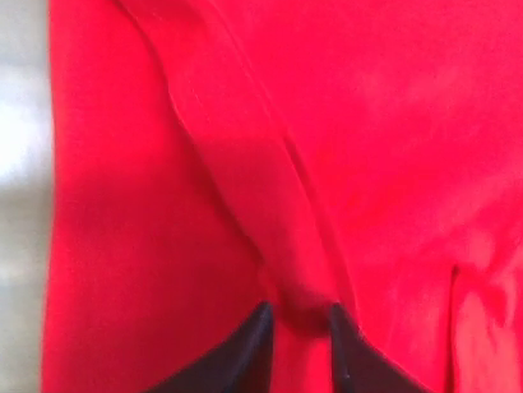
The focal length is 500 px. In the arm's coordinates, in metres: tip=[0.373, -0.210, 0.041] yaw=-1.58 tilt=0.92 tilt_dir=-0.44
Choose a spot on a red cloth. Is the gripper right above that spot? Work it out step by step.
Red cloth: at (390, 128)
Spot straight below the gripper: (276, 307)
Error right in the image ≈ 0.043 m
Error up in the image ≈ 0.061 m
Image right, in the arm's axes = (cos(yaw), sin(yaw)) = (cos(-1.58), sin(-1.58)) = (-0.009, -1.000)
Image up, in the arm's axes = (-sin(yaw), cos(yaw)) = (1.000, -0.009)
Move = error right × image right + error up × image up = 0.043 × (-0.009, -1.000) + 0.061 × (1.000, -0.009) = (0.061, -0.044) m
New position = tip + move = (0.373, -0.210) + (0.061, -0.044) = (0.434, -0.254) m
Length of the move = √(0.061² + (-0.044)²) = 0.075 m
Lined up (within 0.02 m)? 0.075 ≥ 0.02, so no
